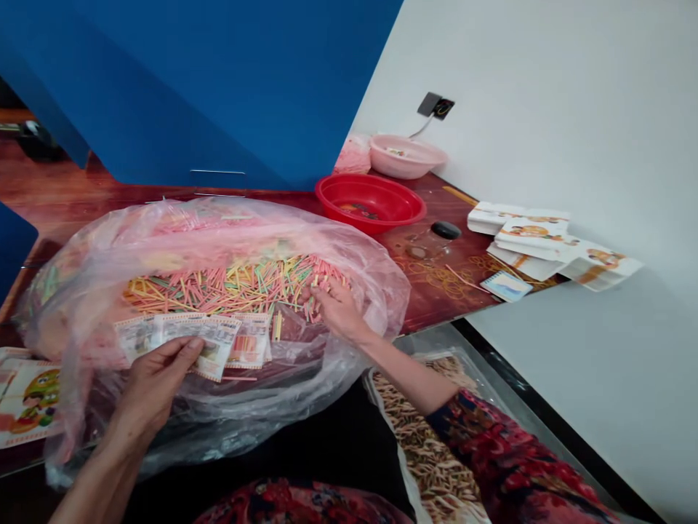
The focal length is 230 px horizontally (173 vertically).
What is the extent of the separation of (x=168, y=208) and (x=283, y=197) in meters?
0.38

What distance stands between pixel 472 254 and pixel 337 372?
0.61 m

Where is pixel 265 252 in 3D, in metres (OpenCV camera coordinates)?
(-0.174, -0.028, 0.451)

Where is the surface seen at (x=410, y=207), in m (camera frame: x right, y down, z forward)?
(0.175, -0.214, 0.727)

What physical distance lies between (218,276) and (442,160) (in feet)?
3.44

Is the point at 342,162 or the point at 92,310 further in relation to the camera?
the point at 342,162

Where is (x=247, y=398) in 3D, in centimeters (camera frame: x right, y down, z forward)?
(-13.2, 23.9, 27.8)

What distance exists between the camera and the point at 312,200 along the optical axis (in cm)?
72.2

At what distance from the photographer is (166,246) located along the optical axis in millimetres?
303

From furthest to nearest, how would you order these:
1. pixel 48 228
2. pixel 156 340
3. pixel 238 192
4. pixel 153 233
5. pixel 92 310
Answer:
pixel 238 192
pixel 48 228
pixel 153 233
pixel 156 340
pixel 92 310

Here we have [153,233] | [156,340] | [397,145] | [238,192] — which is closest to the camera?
[156,340]

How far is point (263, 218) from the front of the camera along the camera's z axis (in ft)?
1.49

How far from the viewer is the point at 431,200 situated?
0.98m

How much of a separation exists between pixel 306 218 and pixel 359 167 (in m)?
0.49

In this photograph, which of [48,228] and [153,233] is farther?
[48,228]

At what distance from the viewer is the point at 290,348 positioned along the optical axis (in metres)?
0.37

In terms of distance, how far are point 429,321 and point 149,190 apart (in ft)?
2.83

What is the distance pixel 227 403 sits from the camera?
26.9cm

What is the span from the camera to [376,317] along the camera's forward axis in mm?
451

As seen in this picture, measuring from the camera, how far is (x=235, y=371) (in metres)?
0.32

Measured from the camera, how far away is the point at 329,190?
718 mm

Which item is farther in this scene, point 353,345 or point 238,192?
point 238,192

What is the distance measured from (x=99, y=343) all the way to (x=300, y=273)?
0.35 metres
